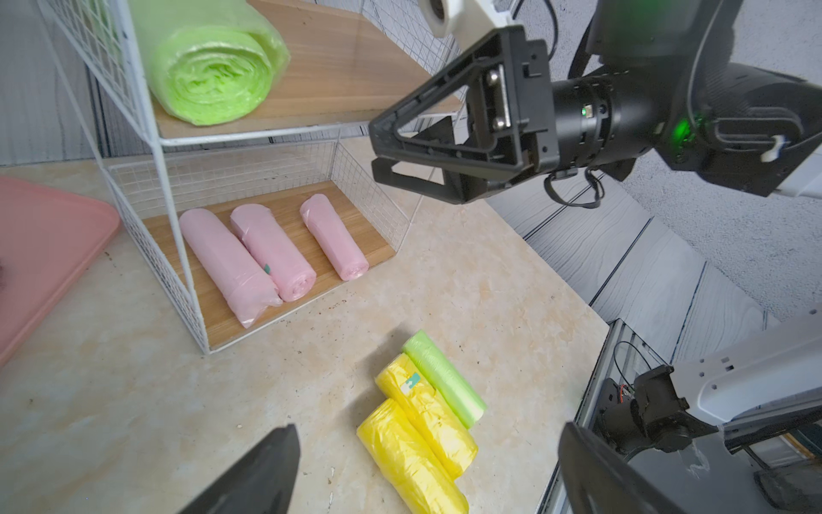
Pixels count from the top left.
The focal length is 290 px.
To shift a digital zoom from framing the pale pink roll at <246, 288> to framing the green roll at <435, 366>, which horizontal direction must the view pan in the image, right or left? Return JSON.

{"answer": "right"}

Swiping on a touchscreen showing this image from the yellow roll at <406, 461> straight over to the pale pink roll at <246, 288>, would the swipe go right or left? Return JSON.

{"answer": "left"}

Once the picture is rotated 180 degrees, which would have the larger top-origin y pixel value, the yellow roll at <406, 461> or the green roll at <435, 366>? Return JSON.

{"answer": "the green roll"}

